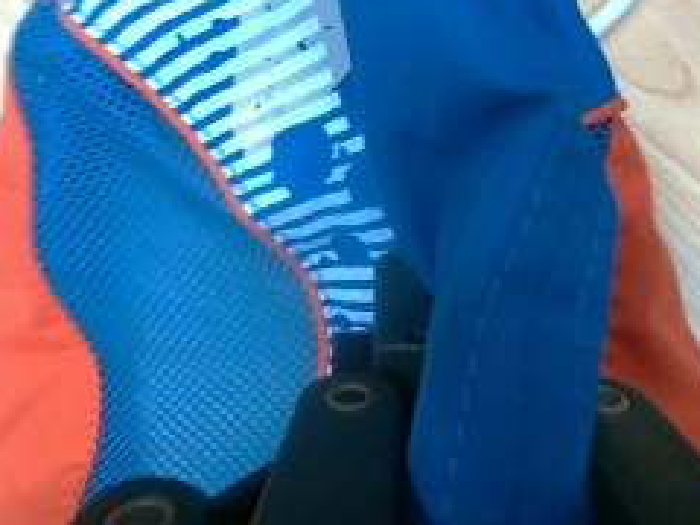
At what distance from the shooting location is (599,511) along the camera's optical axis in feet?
0.211

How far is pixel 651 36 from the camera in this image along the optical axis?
0.515ft

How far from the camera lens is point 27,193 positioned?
14.1 cm

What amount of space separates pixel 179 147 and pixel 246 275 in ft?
0.104

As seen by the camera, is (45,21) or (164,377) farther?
(45,21)

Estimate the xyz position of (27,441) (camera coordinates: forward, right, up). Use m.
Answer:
(0.128, -0.064, -0.036)

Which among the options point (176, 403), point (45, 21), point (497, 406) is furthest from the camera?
point (45, 21)

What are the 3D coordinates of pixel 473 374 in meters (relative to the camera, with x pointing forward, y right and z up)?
(0.069, 0.014, -0.012)

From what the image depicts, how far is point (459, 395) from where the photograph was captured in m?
0.069

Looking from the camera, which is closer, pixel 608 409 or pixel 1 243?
pixel 608 409

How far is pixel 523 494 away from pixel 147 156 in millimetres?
105

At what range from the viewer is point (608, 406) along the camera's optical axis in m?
0.075

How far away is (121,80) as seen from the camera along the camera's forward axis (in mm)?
138

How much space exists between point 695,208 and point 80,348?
14.5cm

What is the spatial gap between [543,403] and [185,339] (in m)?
0.081

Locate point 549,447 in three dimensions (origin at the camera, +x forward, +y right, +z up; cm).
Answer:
(6.7, 2.2, -2.0)

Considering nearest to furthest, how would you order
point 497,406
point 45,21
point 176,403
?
1. point 497,406
2. point 176,403
3. point 45,21

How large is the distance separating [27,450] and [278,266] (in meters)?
0.061

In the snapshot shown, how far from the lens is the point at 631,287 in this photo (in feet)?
0.435

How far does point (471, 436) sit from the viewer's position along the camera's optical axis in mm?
67

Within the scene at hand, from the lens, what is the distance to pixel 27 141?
14.3cm

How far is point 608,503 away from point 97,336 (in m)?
0.106

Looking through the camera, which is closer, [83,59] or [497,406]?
[497,406]
